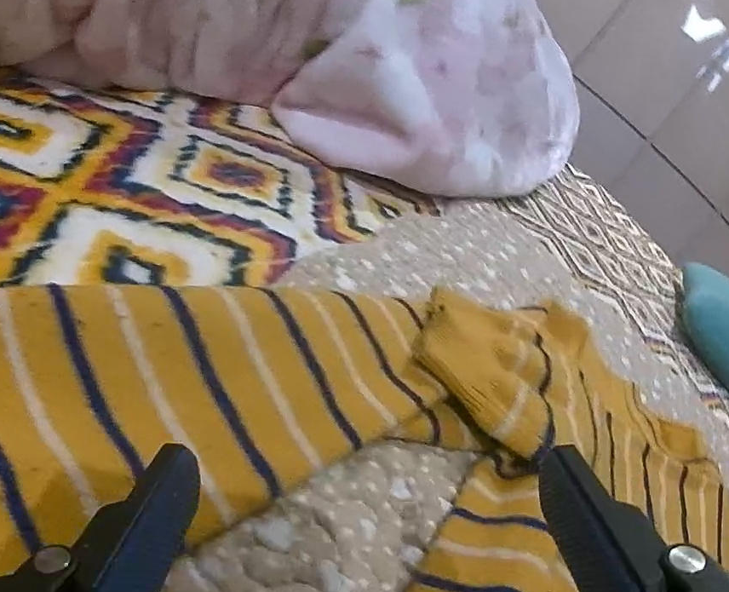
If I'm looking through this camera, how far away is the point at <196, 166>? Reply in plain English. Seen from the camera, the point at <196, 166> lies at a depth of 12.0 inches.
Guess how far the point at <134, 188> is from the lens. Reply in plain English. The distance from the camera to the point at <134, 188> is 10.1 inches.
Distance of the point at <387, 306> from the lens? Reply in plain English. The point at <387, 306> has a depth from the camera of 10.3 inches.
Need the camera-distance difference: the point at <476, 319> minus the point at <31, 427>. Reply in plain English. Relative to the point at <31, 427>, the point at <476, 319> is further back by 6.5 inches.
